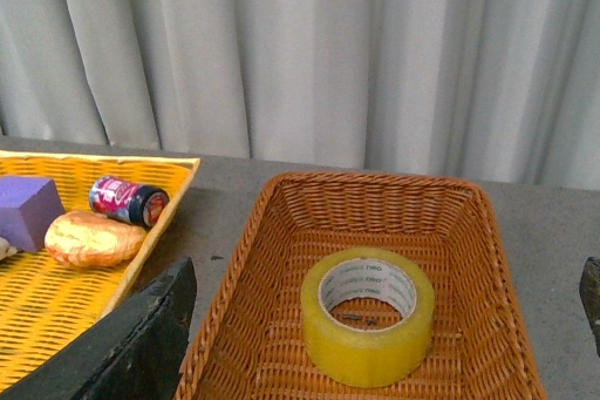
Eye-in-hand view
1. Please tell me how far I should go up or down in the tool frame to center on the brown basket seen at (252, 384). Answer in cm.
Down 26.2 centimeters
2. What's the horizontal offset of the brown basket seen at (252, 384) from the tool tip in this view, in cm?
Left 7.8 centimeters
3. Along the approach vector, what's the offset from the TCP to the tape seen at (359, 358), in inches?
6.0 inches
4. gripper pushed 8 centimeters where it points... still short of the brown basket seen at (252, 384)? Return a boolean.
True
